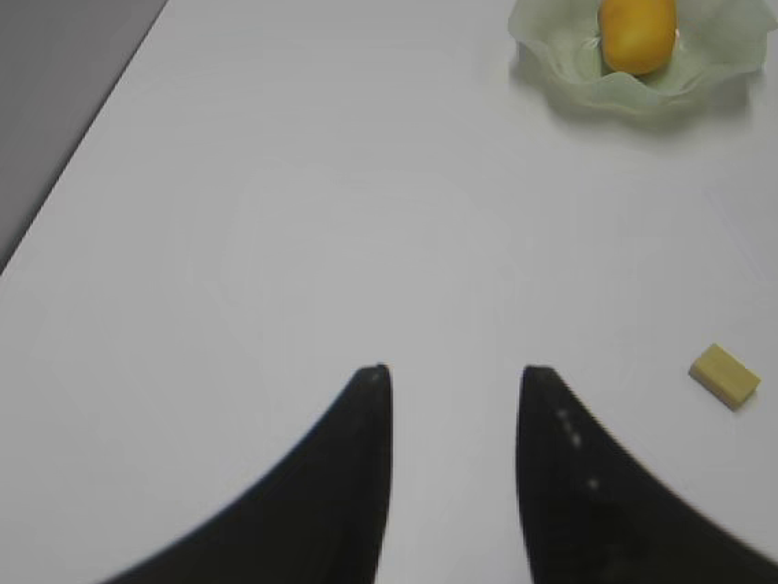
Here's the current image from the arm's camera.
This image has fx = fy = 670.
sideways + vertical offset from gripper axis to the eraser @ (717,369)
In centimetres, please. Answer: It's 15.3 centimeters right and 13.2 centimeters down.
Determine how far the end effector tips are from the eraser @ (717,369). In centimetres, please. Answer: I'd put it at 30.8 centimeters.
